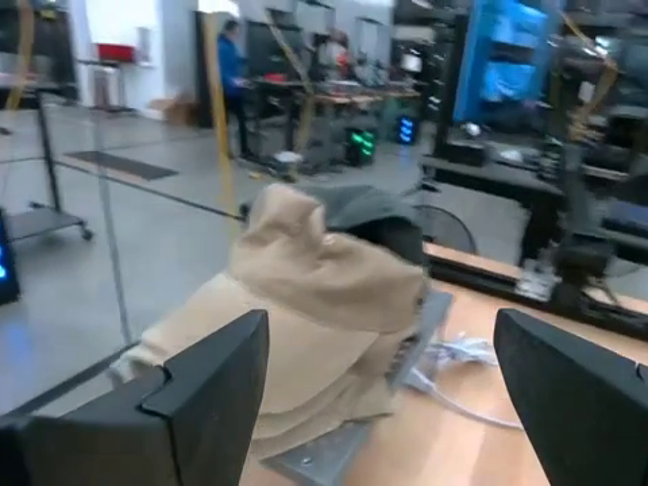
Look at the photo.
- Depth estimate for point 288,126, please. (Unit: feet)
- 16.1ft
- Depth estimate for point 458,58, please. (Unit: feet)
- 3.7ft
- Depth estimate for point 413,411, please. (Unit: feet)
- 1.8ft
